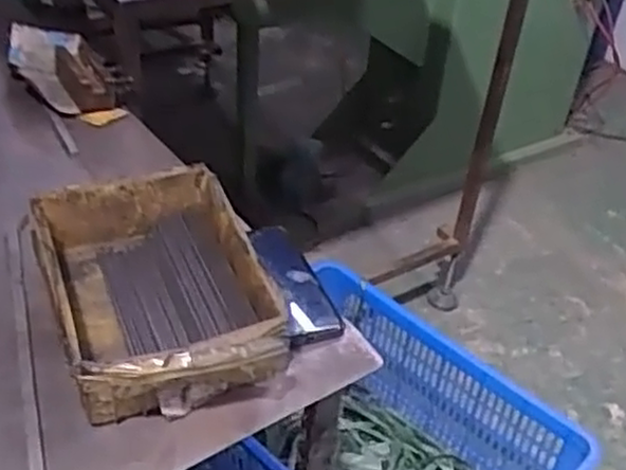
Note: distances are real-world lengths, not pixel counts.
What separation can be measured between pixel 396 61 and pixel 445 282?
638 millimetres

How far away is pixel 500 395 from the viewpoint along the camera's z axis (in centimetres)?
126.7

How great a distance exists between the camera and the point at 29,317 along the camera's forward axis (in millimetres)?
713

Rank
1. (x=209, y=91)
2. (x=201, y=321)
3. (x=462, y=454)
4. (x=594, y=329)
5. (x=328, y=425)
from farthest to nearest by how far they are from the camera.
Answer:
1. (x=209, y=91)
2. (x=594, y=329)
3. (x=462, y=454)
4. (x=328, y=425)
5. (x=201, y=321)

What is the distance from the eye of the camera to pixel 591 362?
1.74 m

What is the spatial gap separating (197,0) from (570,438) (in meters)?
0.86

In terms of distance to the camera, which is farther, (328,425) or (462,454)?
(462,454)

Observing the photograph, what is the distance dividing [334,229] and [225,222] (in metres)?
1.49

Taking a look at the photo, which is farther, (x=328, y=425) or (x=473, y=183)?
(x=473, y=183)

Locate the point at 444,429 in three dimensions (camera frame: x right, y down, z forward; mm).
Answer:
(242, 356, 1431)

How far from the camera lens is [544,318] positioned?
184.4cm

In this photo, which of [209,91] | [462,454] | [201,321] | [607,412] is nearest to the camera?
[201,321]

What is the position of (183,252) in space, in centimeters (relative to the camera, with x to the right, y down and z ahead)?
(-12.7, 1.7, 76.7)

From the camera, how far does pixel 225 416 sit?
2.125ft

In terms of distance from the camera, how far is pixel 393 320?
1.40 metres

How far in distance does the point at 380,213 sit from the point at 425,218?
14.7 centimetres

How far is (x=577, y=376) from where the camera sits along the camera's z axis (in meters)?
1.71

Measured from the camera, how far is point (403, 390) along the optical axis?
146.6 centimetres

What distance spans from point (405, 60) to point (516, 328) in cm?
77.9

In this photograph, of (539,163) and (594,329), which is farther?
(539,163)

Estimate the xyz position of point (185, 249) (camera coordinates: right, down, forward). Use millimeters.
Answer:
(-126, 14, 772)

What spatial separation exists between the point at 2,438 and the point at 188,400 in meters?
0.15

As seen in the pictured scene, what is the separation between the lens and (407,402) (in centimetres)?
146.8
